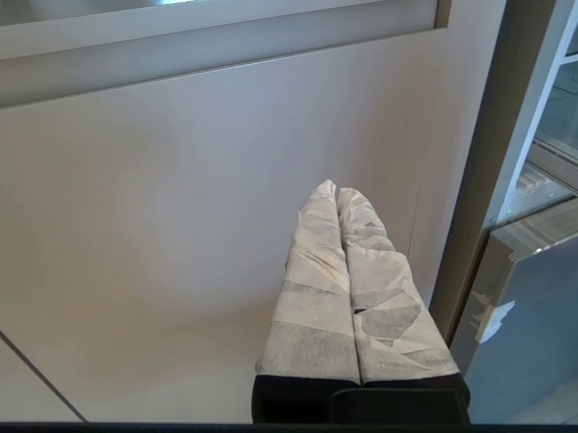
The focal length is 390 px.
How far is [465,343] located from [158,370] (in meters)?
0.50

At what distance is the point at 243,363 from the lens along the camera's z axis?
1.800ft

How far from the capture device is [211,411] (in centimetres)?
59.1

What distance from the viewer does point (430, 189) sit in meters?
0.49

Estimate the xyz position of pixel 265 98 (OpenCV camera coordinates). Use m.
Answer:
(-0.021, -0.101, 0.335)

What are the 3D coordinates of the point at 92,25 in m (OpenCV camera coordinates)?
(-0.130, -0.126, 0.263)

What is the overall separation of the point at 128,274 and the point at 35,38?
0.702 ft

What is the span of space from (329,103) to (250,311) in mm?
268

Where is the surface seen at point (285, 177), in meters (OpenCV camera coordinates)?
(-0.005, -0.039, 0.390)

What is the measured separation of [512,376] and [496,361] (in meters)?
0.16

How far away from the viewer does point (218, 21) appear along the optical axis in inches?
11.31

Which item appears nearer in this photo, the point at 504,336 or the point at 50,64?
the point at 50,64

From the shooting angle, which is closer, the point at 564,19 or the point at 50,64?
the point at 50,64

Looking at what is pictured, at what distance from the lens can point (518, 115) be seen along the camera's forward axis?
0.44 meters

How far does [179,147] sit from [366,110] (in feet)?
0.59

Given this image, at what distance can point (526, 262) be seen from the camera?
0.51 meters

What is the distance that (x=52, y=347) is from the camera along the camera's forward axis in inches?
15.69

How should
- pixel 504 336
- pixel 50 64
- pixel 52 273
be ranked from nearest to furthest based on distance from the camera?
pixel 50 64 < pixel 52 273 < pixel 504 336

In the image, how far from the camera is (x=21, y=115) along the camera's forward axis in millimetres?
277

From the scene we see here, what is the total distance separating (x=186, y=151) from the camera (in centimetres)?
33.6

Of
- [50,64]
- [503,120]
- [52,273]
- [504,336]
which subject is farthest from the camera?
[504,336]

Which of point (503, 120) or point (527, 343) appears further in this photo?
point (527, 343)
